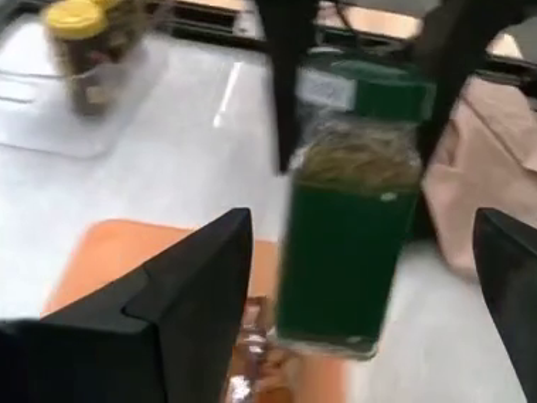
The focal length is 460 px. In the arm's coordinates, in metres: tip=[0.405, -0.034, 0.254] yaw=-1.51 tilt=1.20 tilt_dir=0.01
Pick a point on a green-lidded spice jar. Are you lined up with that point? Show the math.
Green-lidded spice jar: at (349, 226)
Spot straight below the gripper: below the image
Error right in the image: about 0.000 m
Error up in the image: about 0.021 m
Image right, in the arm's axes = (cos(yaw), sin(yaw)) = (cos(-1.51), sin(-1.51)) = (0.061, -0.998)
Image up, in the arm's axes = (-sin(yaw), cos(yaw)) = (0.998, 0.061)
Move = error right * image right + error up * image up = 0.000 * (0.061, -0.998) + 0.021 * (0.998, 0.061) = (0.021, 0.001) m
Goal = tip + move = (0.405, -0.034) + (0.021, 0.001) = (0.426, -0.033) m
Length of the move = sqrt(0.021^2 + 0.001^2) = 0.021 m
Lined up (within 0.02 m)? 0.021 >= 0.02, so no
